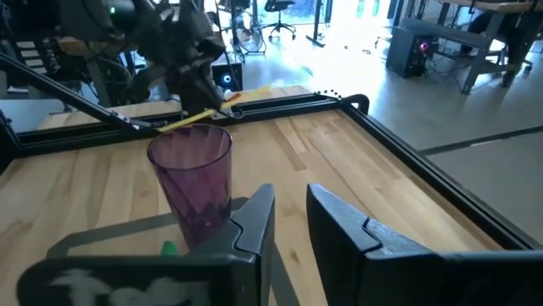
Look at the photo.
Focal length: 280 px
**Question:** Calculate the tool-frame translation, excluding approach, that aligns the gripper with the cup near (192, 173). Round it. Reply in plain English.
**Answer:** It's 0.09 m left and 0.06 m down in the gripper's frame.

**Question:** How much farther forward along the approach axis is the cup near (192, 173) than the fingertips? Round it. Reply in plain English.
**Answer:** Around 0.15 m to go.

